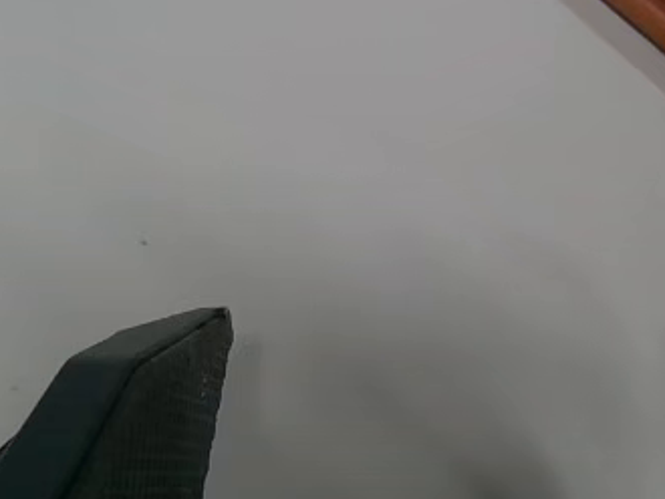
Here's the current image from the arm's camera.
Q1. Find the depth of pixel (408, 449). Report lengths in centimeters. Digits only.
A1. 11.4

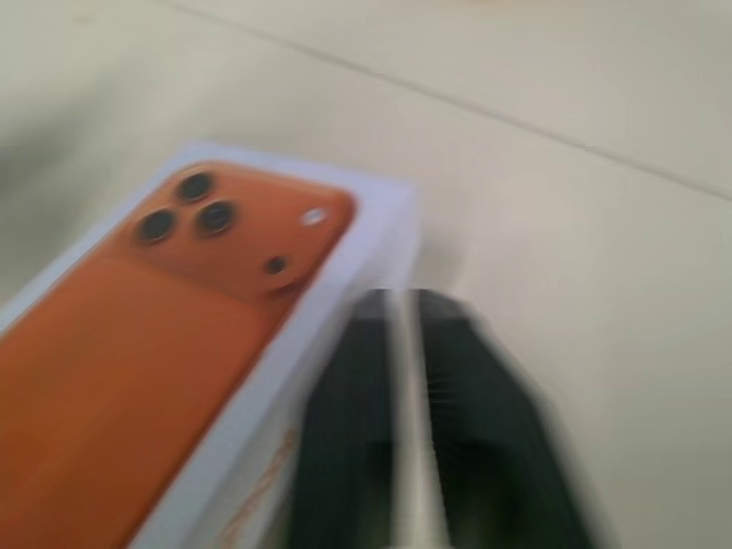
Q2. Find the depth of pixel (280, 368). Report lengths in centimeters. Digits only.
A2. 8.6

